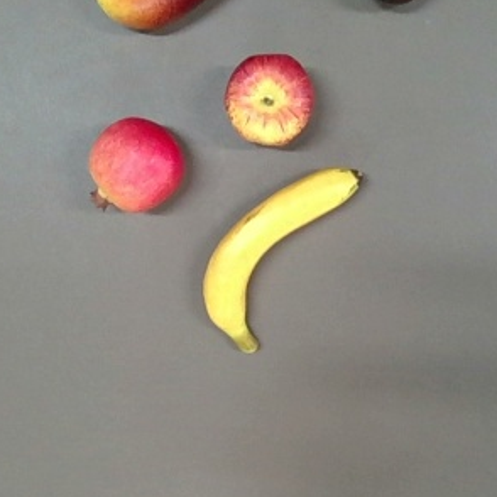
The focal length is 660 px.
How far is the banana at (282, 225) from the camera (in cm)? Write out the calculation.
True size ≈ 16.6 cm
Endpoints: (218, 328), (317, 170)
Size in pixels = √((317 − 218)² + (328 − 170)²) = 186 px
Distance = focal length × true size / size in pixels = 660 × 16.6 / 186 = 58.9 cm
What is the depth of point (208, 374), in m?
0.641
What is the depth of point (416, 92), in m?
0.574
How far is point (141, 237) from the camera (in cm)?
61.5
